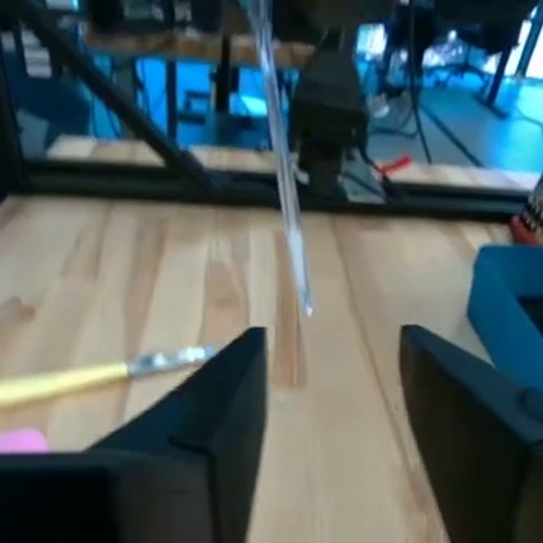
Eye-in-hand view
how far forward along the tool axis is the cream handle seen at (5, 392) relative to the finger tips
about 0.180m
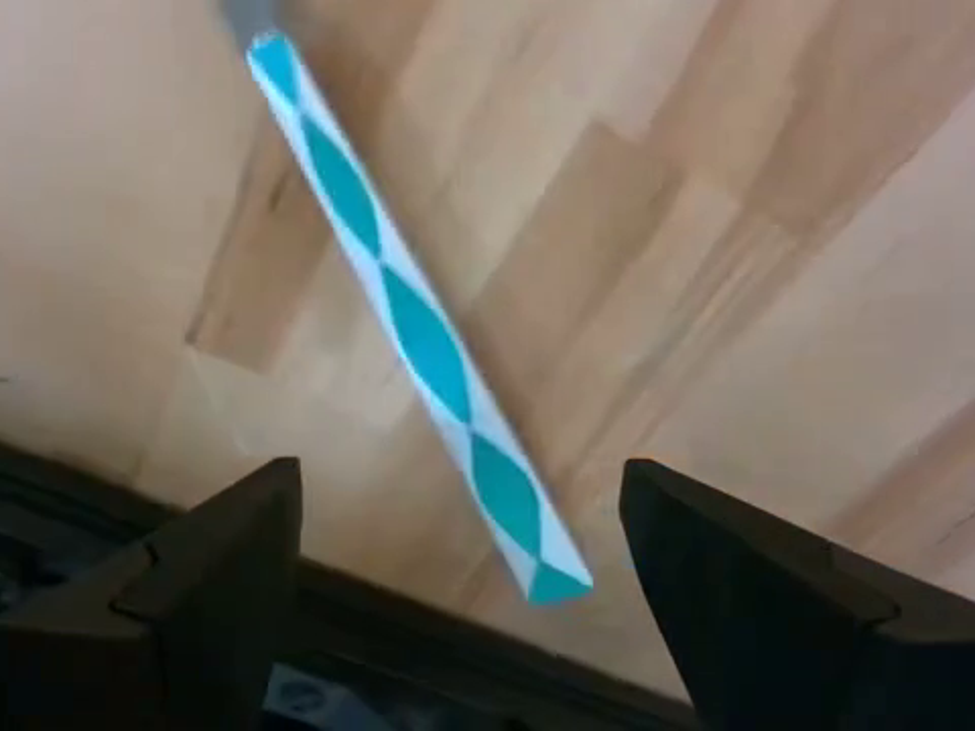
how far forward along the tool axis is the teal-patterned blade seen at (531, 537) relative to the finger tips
about 0.020m
